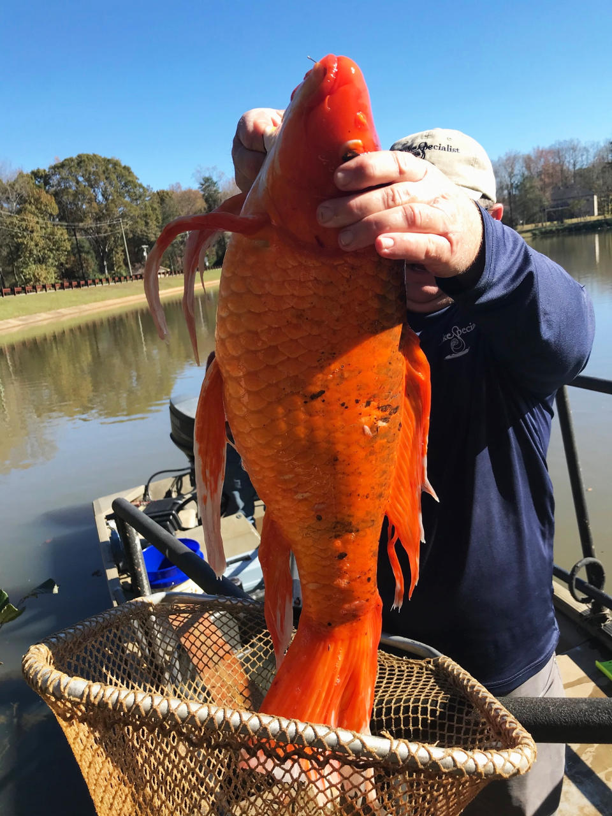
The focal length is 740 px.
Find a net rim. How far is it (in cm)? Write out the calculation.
Pixel: (271, 723)
Endpoints: (26, 658), (532, 760)
Size in pixels = √((532 − 26)² + (760 − 658)²) = 516 px
Physical size ≈ 38.7 cm
Distance from the camera = focal length × physical size / size in pixels = 740 × 38.7 / 516 = 55.5 cm
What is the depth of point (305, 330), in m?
0.656
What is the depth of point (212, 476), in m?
0.758
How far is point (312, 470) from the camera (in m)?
0.688
